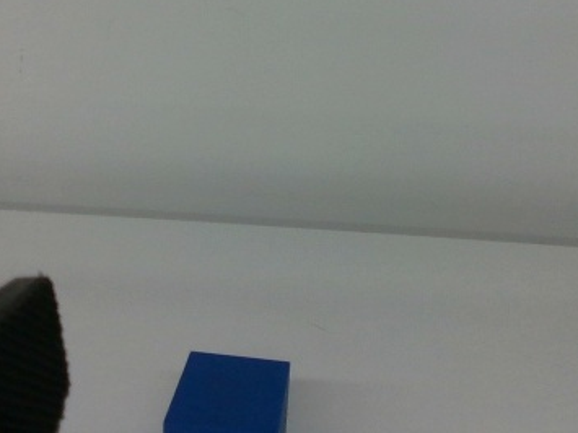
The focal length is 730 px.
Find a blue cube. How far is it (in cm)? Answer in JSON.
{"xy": [232, 389], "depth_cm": 37.4}
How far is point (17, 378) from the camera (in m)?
0.104
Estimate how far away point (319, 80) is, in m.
0.614
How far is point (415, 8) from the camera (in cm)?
59.0
